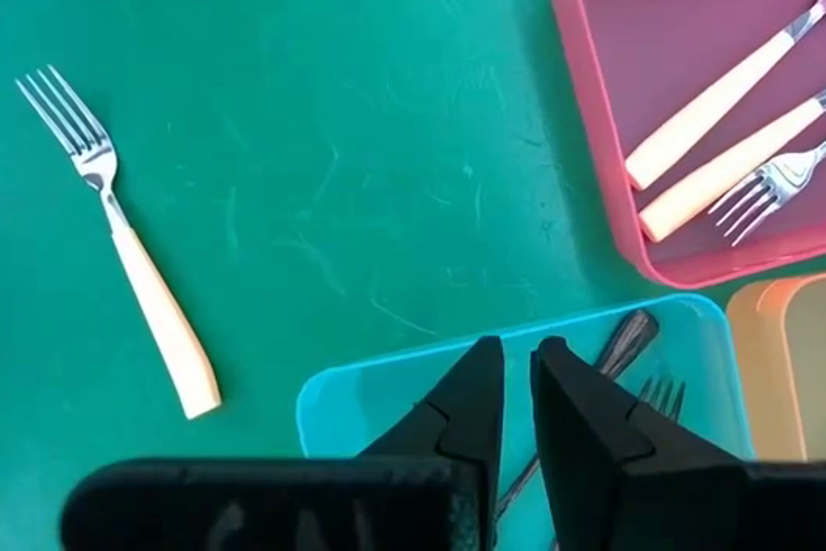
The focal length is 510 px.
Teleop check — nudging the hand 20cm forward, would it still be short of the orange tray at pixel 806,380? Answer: No
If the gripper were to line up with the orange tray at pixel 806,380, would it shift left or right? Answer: Right
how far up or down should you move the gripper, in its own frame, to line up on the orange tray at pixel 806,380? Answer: Down 9.2cm
